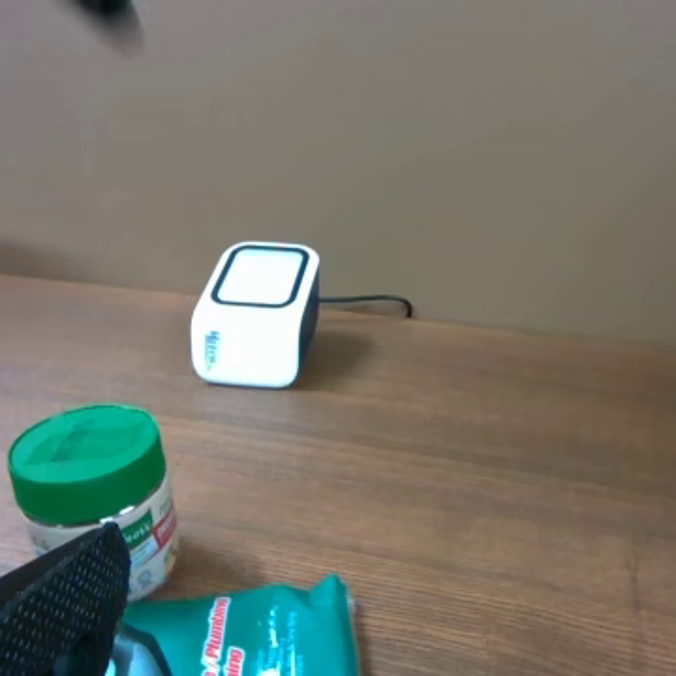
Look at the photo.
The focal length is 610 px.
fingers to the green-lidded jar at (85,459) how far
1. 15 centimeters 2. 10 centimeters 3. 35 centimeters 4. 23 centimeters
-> 4. 23 centimeters
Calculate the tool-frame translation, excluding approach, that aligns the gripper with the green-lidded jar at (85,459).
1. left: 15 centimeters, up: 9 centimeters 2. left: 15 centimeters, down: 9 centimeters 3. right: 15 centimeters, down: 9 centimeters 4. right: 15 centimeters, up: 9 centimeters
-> 2. left: 15 centimeters, down: 9 centimeters
